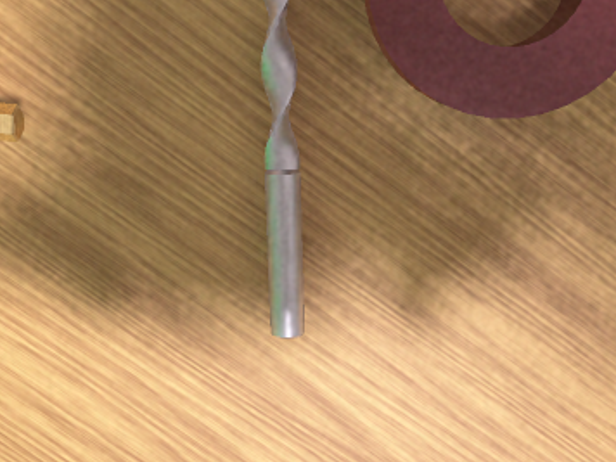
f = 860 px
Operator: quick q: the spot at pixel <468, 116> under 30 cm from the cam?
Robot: Yes.
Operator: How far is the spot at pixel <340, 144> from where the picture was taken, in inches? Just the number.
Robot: 8.5
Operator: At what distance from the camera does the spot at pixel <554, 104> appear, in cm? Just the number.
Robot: 19.5
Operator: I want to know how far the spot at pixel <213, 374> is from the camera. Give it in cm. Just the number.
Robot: 22.9
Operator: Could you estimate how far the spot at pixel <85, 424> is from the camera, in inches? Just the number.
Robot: 9.2
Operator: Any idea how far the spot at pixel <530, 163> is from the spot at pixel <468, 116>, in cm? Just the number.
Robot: 1.9
